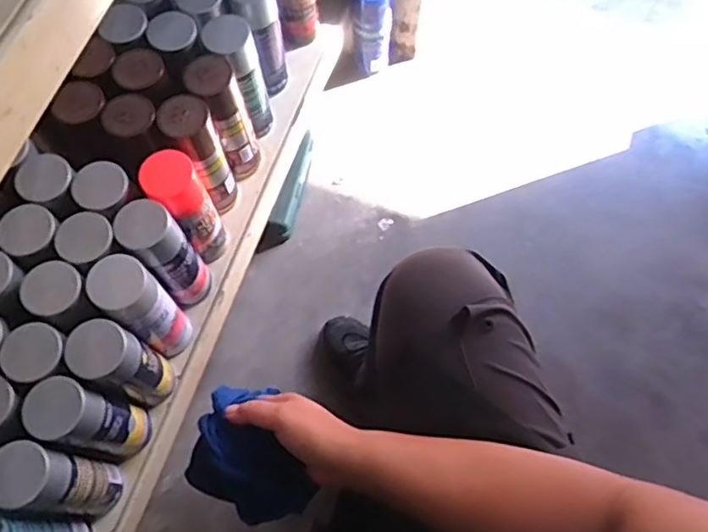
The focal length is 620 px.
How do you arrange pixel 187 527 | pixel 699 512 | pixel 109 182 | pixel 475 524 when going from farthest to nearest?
1. pixel 187 527
2. pixel 109 182
3. pixel 475 524
4. pixel 699 512

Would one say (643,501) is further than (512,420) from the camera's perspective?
No

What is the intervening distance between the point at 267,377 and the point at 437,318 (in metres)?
0.528

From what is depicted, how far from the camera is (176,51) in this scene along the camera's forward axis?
2.550 feet

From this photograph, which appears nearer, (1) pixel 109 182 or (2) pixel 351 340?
(1) pixel 109 182

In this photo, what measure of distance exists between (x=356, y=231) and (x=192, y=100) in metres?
0.415

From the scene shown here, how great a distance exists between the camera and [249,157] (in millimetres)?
888

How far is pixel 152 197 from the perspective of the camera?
0.710 meters

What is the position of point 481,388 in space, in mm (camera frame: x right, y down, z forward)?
(100, 96, 486)

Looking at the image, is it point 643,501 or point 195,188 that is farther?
point 195,188

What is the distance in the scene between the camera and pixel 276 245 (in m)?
1.044

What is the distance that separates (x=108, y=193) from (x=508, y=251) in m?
0.646

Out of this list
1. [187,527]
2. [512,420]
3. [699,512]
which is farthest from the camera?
[187,527]

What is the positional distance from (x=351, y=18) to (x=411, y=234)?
379mm

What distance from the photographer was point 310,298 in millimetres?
1031

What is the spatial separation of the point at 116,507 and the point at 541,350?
0.660 meters

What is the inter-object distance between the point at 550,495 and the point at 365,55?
88.5 centimetres

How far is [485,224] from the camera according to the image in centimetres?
104.3

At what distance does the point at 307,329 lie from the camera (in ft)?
3.282

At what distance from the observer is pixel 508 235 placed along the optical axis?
1.043 m

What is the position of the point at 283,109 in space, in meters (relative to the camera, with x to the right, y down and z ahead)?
(-0.110, -0.243, 0.966)

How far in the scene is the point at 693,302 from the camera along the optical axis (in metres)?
1.066

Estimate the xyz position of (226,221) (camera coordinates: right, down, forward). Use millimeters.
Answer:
(-182, -64, 889)
